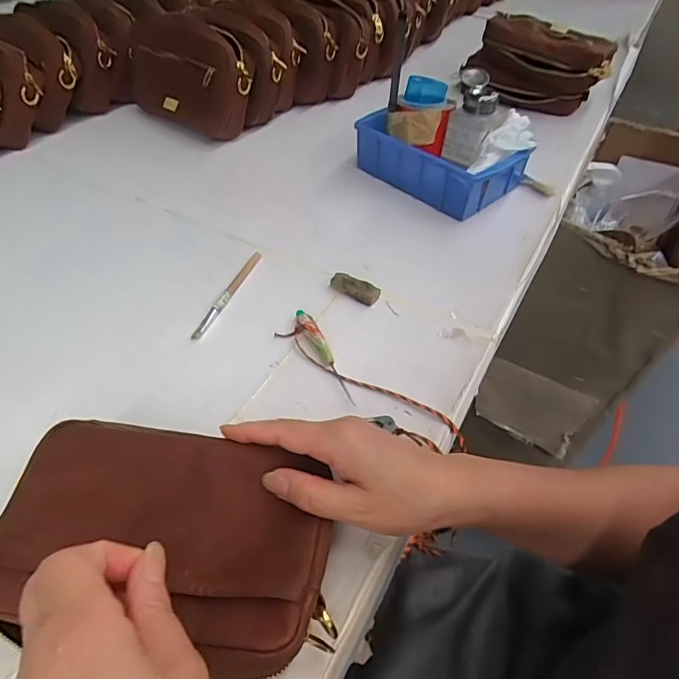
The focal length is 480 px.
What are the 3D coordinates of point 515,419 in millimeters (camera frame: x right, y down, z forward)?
(347, 158, 949)

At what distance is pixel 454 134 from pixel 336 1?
0.373 meters

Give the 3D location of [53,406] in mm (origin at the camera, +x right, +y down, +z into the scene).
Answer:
(-238, 56, 401)

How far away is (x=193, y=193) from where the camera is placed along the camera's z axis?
2.107 ft

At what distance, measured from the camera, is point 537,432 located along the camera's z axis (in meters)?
0.954

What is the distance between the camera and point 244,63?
671 mm

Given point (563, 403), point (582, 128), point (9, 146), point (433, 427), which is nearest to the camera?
point (433, 427)

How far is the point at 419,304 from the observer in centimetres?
49.8

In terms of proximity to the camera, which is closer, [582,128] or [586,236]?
[586,236]

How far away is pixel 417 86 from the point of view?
2.070 ft

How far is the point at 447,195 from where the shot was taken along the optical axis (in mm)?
579

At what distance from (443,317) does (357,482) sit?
0.795 ft

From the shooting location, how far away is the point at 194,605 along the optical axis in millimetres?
253

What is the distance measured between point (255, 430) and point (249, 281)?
0.716ft

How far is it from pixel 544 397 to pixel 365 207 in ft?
1.755

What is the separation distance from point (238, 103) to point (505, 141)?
38.1 centimetres

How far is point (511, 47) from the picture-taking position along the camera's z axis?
77.4cm

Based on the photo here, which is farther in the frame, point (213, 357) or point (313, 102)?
point (313, 102)

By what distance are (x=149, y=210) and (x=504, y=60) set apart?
60.7cm

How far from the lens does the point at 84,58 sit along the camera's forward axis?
711 millimetres

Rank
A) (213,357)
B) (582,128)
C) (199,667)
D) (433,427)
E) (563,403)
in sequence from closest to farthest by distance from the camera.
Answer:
(199,667) < (433,427) < (213,357) < (582,128) < (563,403)

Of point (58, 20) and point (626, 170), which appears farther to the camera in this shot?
point (626, 170)

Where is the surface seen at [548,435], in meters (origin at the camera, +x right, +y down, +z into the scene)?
(0.412, 0.190, 0.948)
